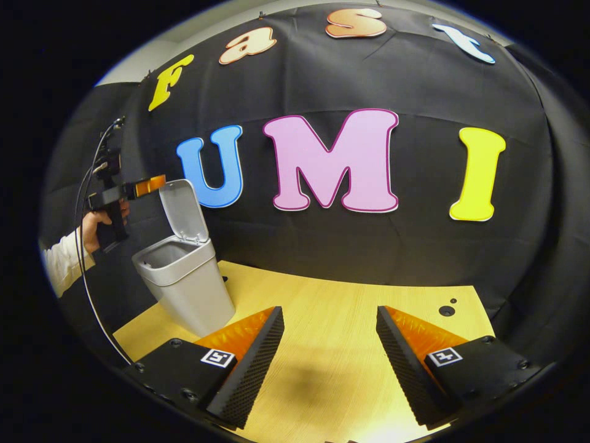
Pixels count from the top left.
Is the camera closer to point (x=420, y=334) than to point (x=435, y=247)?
Yes.
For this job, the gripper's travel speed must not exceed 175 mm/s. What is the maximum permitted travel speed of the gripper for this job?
175 mm/s
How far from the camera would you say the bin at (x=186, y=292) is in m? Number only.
0.413
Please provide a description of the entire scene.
A grey bin with its lid raised stands on a light wooden table, while a person's hand at the left holds a black device with an orange tip near the lid. Two black and orange gripper fingers extend into view from the bottom of the image. Behind the table, a black cloth backdrop displays large colourful letters reading "Fast UMI".
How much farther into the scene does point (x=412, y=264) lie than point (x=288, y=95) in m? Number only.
0.084
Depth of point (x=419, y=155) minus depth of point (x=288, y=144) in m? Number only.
-0.119
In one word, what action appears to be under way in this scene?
Opening
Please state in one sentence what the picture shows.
The picture shows a fisheye view of a wooden table with an open grey bin, a hand-held device beside its lid, a pair of gripper fingers in the foreground, and colourful letters on a black backdrop.
